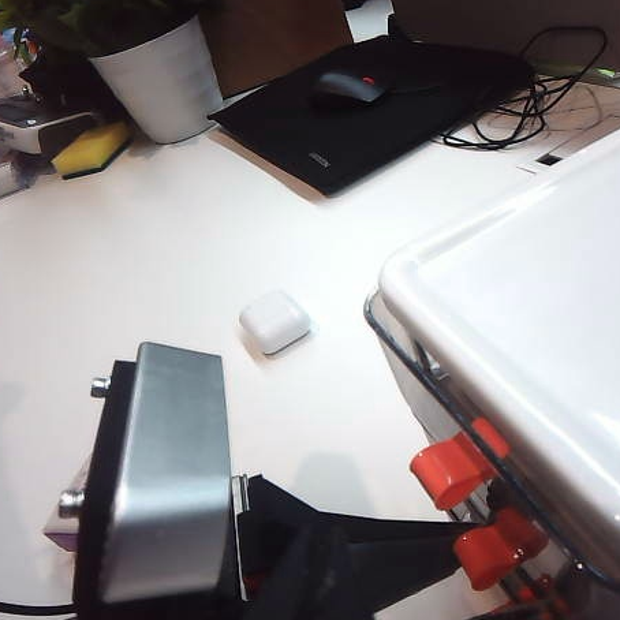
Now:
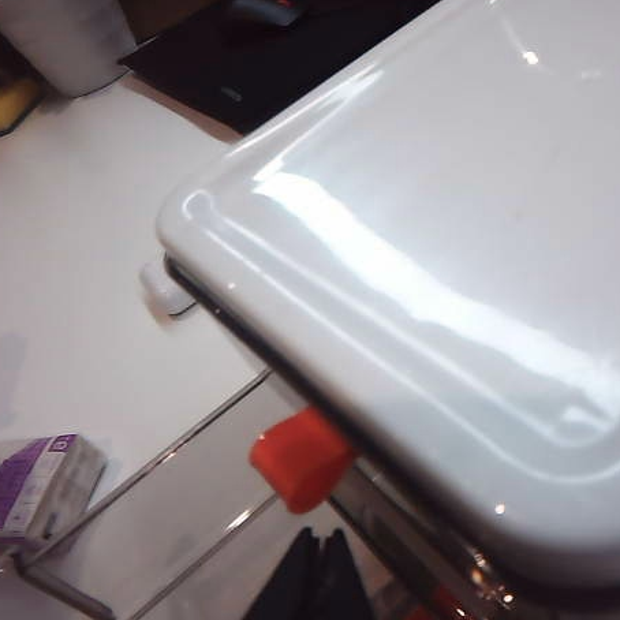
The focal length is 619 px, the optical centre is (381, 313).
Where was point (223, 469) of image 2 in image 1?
[319, 492]
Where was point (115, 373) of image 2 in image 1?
hidden
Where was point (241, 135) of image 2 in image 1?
[326, 197]
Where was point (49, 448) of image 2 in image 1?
hidden
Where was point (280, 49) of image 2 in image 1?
[363, 122]
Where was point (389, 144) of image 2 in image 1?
[544, 255]
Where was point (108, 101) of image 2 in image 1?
[196, 151]
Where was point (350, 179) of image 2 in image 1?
[518, 280]
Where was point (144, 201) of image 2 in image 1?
[235, 248]
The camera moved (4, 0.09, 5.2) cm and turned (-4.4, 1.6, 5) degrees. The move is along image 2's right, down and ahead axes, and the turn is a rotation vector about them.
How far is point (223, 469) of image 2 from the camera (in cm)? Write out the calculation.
Same point in image 1: (319, 492)
Lens distortion: small
Without the rotation = (319, 492) rotated by (4.4, -1.6, -5) degrees = (316, 447)
Shift in x = 316 - 223 = 93 px
Pixels from centre = 316 - 381 = -65 px
Depth = (focal length * move right - pixels from centre * move ahead) / shift = (619 * 4 - (-65) * 5.2) / 93 = (2476 - (-338)) / 93 = 2814 / 93 = 30.3 cm
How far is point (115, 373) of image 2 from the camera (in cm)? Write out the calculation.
Same point in image 1: hidden, so can't triangulate
Estimated depth ~ 38.1 cm
